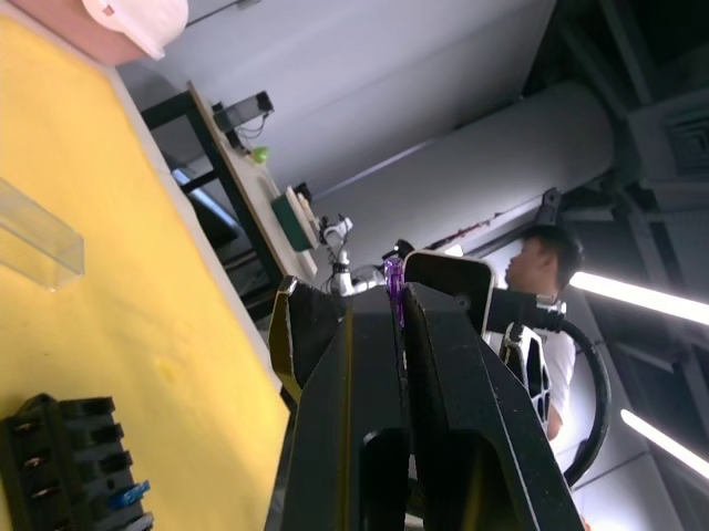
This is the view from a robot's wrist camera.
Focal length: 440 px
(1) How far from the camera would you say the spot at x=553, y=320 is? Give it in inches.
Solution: 7.2 inches.
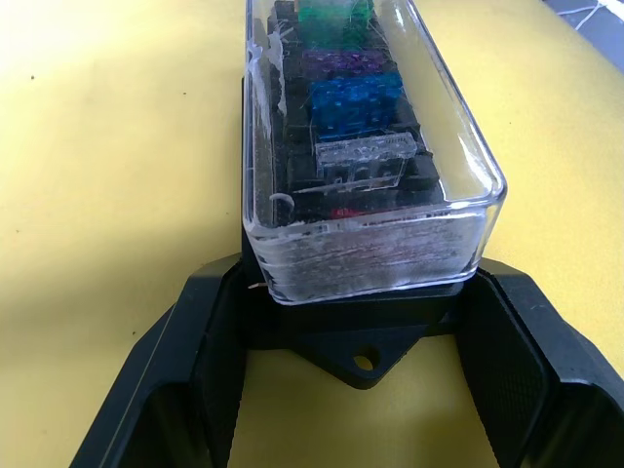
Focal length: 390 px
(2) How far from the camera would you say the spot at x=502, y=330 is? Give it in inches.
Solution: 2.7 inches.
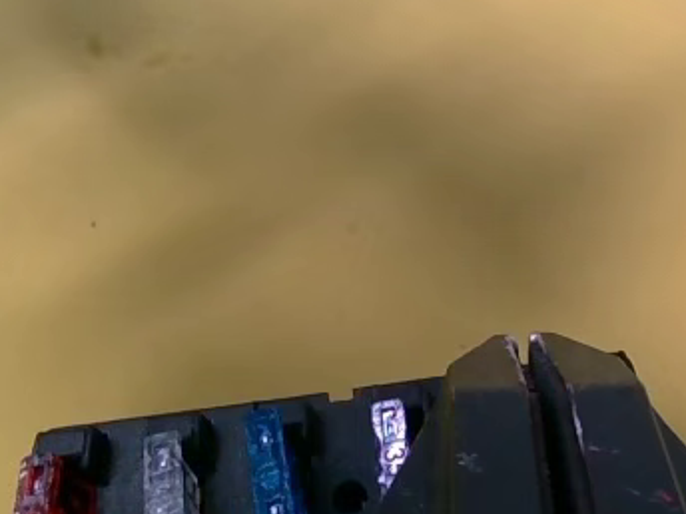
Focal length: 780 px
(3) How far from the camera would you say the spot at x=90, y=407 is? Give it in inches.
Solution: 6.1 inches.
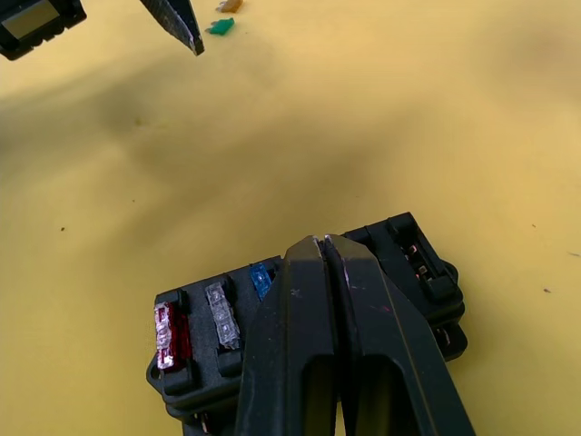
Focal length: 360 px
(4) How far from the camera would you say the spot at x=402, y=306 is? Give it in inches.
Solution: 2.7 inches.
